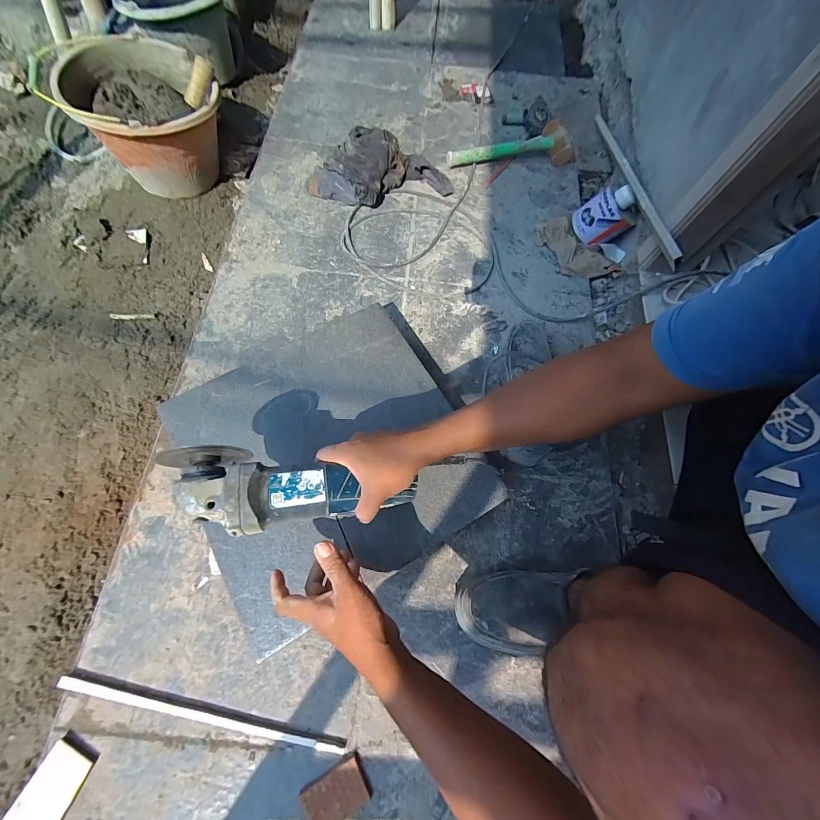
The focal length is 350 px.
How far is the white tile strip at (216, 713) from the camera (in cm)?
46.9
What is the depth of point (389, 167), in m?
0.779
